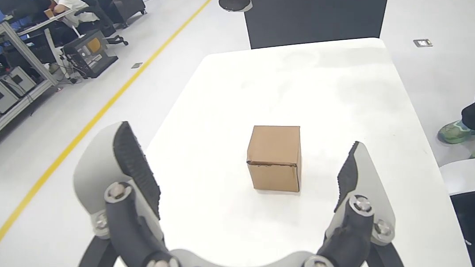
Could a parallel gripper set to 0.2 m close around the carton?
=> Yes.
